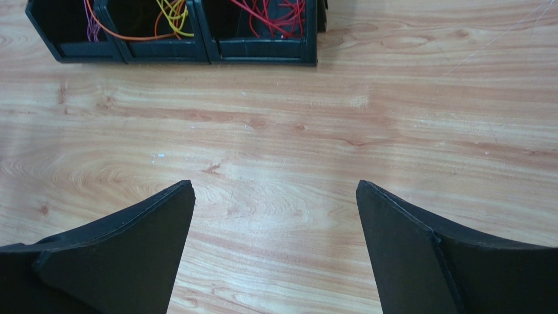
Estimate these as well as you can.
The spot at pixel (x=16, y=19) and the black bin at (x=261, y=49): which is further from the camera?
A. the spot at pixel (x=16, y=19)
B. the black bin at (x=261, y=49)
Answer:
A
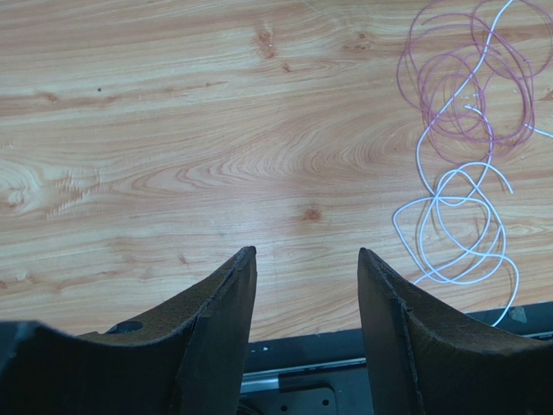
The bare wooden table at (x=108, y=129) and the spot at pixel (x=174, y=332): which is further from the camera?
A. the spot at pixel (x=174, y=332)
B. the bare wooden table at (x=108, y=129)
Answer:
B
